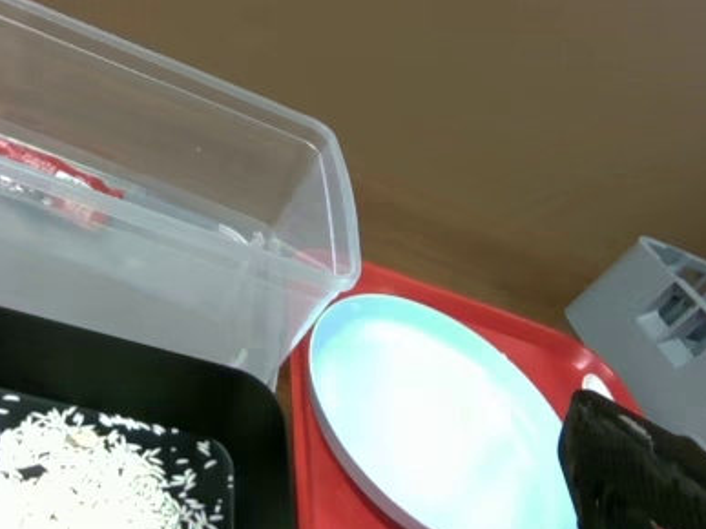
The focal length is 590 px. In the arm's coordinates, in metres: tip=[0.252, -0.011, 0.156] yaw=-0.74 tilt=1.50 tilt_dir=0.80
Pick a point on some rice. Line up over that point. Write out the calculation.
Rice: pixel (86, 466)
Going straight down, the gripper lands: below the image
Offset right in the image ≈ -0.015 m
Offset up in the image ≈ 0.096 m
Image right, in the arm's axes = (cos(yaw), sin(yaw)) = (cos(-0.74), sin(-0.74)) = (0.738, -0.674)
Image up, in the arm's axes = (-sin(yaw), cos(yaw)) = (0.674, 0.738)
Move = offset right · image right + offset up · image up = -0.015 · (0.738, -0.674) + 0.096 · (0.674, 0.738) = (0.054, 0.081) m
Target = tip + move = (0.252, -0.011) + (0.054, 0.081) = (0.306, 0.070) m
Length of the move = √(0.054² + 0.081²) = 0.097 m
Lined up to begin with (within 0.02 m)? 0.097 ≥ 0.02, so no
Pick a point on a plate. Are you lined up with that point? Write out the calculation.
Plate: pixel (440, 411)
Going straight down, the gripper lands: below the image
Offset right in the image ≈ 0.187 m
Offset up in the image ≈ 0.196 m
Image right, in the arm's axes = (cos(yaw), sin(yaw)) = (cos(-0.74), sin(-0.74)) = (0.738, -0.674)
Image up, in the arm's axes = (-sin(yaw), cos(yaw)) = (0.674, 0.738)
Move = offset right · image right + offset up · image up = 0.187 · (0.738, -0.674) + 0.196 · (0.674, 0.738) = (0.270, 0.019) m
Target = tip + move = (0.252, -0.011) + (0.270, 0.019) = (0.522, 0.008) m
Length of the move = √(0.270² + 0.019²) = 0.271 m
Lined up (within 0.02 m)? 0.271 ≥ 0.02, so no
